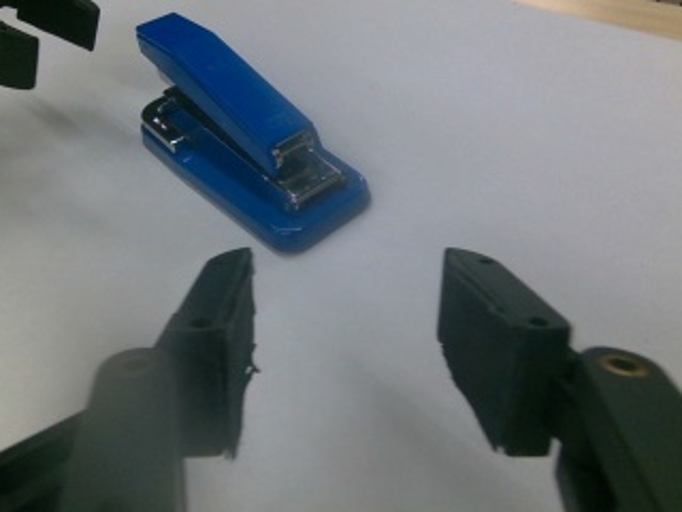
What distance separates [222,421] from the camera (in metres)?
0.071

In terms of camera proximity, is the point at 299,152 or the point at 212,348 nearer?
the point at 212,348

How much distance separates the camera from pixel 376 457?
0.128 meters

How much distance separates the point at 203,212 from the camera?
0.202 meters

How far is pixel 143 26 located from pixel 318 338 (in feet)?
0.544

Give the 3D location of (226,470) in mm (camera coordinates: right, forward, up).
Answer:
(-32, 128, -60)

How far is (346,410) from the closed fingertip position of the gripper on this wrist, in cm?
4.7

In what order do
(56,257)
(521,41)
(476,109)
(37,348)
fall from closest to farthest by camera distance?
(37,348) → (56,257) → (476,109) → (521,41)

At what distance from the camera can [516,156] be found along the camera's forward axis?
21.1 centimetres

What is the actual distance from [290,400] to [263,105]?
0.111m

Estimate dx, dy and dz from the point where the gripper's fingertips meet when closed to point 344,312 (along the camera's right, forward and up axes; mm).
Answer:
(1, 49, -13)

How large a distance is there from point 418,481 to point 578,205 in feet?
0.409

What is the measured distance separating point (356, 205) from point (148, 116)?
124 millimetres

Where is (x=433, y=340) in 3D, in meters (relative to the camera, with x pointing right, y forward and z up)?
(0.030, 0.152, -0.027)

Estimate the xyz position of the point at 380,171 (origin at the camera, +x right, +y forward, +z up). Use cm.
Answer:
(1.7, 21.2, 3.8)

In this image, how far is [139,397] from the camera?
0.195 ft

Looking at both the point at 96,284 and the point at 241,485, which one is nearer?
the point at 241,485

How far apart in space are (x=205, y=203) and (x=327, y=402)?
11.0 centimetres

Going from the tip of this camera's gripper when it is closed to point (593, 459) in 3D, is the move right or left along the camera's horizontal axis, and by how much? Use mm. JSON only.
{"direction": "right", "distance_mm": 33}

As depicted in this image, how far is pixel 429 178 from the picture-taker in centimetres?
20.6

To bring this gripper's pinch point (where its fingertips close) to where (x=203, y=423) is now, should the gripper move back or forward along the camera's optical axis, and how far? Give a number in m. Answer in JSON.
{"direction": "back", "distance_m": 0.042}

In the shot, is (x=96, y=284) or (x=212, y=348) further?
(x=96, y=284)

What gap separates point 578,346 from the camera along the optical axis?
0.147 m

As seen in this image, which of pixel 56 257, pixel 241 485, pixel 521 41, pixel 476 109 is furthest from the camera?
pixel 521 41

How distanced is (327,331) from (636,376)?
0.102m

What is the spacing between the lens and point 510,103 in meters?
0.241

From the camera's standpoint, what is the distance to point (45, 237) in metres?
0.198
